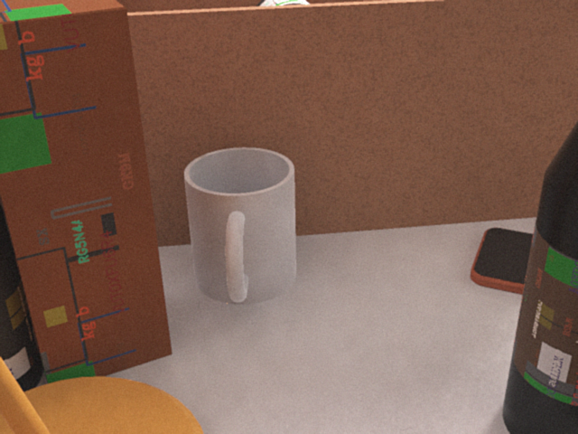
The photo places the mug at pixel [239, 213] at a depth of 0.420 meters.
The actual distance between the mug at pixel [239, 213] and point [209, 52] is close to 0.112 meters.
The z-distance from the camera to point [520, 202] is 0.540 meters.
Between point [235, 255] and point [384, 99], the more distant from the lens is point [384, 99].
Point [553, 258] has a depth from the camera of 0.299 meters.
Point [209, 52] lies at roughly 0.455 meters from the camera.
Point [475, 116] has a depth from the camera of 0.500 meters.
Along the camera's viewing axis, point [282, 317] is 0.445 meters out.
